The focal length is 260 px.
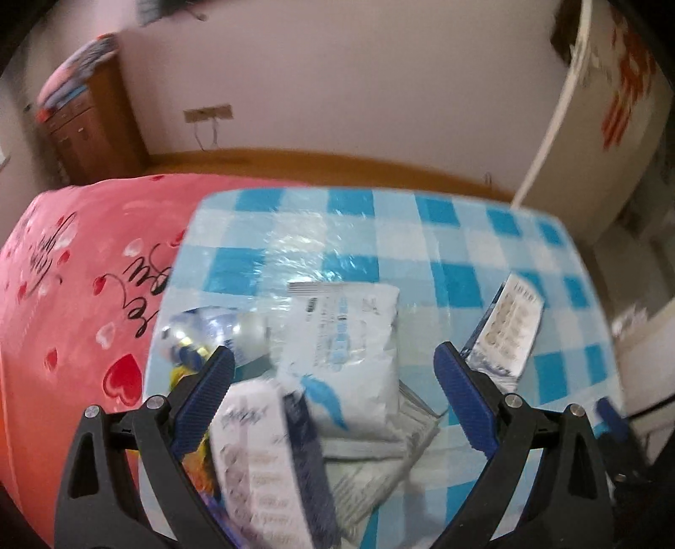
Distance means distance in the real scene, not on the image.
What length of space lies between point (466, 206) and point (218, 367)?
0.344m

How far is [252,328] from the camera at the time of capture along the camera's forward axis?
0.205 meters

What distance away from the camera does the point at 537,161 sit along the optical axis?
0.712 meters

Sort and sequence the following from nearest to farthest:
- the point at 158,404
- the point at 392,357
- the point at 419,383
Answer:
the point at 158,404, the point at 392,357, the point at 419,383

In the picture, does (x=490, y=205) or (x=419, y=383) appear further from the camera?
(x=490, y=205)

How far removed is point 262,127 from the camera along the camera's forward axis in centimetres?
122.3

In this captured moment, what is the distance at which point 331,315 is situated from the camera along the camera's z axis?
0.203 meters

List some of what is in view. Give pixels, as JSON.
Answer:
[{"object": "pink blanket", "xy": [76, 275]}]

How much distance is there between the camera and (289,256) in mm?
251

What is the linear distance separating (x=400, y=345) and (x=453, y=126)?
127.1 centimetres

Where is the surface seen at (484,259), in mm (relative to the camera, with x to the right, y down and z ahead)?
(174, -20, 264)

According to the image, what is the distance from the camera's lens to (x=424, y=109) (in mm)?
997

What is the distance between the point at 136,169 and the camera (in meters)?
1.332

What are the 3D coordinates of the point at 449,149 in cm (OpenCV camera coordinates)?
(60.4, -66.6, 114.7)

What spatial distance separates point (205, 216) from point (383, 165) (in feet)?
4.076

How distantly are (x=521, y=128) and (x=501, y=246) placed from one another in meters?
1.219

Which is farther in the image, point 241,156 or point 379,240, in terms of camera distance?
point 241,156

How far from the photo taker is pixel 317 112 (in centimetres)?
112.2
